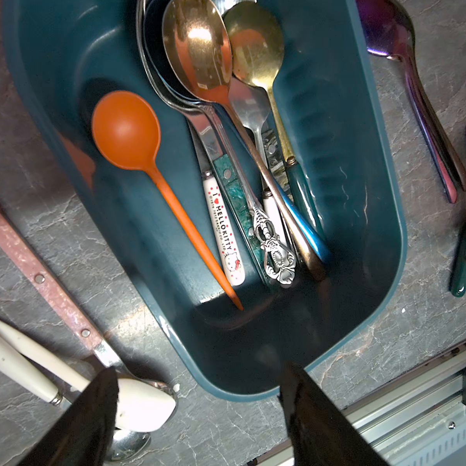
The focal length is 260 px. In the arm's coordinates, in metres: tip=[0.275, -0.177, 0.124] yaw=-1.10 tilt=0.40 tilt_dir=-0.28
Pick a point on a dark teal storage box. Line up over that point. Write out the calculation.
Dark teal storage box: pixel (70, 42)
Where the gripper would land: (176, 315)
Error right in the picture ≈ -0.048 m
Error up in the picture ≈ 0.138 m
Picture right, in the arm's axes = (cos(yaw), sin(yaw)) = (cos(-1.10), sin(-1.10)) = (0.454, -0.891)
Picture up, in the arm's axes = (-sin(yaw), cos(yaw)) = (0.891, 0.454)
Move = error right * picture right + error up * picture up = -0.048 * (0.454, -0.891) + 0.138 * (0.891, 0.454) = (0.101, 0.105) m
Goal = tip + move = (0.275, -0.177) + (0.101, 0.105) = (0.376, -0.072) m
Distance to move = sqrt(0.101^2 + 0.105^2) = 0.146 m
Lined up to begin with (within 0.02 m)? 0.146 >= 0.02, so no
